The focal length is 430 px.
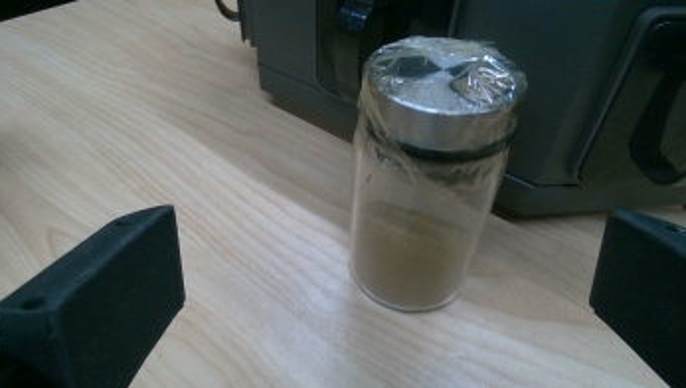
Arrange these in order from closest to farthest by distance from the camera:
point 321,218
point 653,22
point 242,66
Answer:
point 653,22
point 321,218
point 242,66

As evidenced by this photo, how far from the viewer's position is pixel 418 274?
154 millimetres

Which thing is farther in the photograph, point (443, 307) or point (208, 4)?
point (208, 4)

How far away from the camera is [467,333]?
16.2 centimetres

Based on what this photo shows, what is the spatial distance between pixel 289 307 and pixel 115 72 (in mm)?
229

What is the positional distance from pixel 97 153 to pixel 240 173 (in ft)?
0.269

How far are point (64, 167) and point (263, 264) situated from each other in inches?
5.10

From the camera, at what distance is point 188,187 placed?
0.218m

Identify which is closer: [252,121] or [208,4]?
[252,121]

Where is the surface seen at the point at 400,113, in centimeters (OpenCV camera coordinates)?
(1.6, -2.2, 11.8)

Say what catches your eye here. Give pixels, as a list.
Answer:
- clear jar (431,175)

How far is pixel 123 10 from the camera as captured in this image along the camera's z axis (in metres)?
0.379

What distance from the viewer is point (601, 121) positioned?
159 mm

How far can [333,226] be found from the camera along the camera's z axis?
20.0 centimetres

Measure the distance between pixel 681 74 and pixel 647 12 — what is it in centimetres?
2.8

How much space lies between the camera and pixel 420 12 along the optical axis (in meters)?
0.169

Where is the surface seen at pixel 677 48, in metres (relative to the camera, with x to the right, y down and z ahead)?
(0.113, -0.049, 0.142)

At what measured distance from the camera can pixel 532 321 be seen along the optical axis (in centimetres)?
16.6
